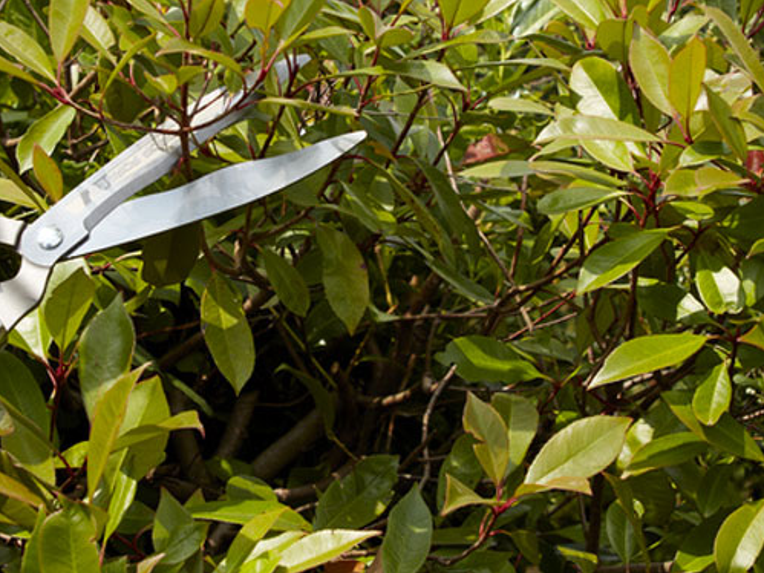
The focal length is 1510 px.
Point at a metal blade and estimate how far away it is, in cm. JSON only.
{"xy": [212, 193], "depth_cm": 86.4}
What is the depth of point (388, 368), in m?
1.162
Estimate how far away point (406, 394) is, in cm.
111.1
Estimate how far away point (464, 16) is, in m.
0.935
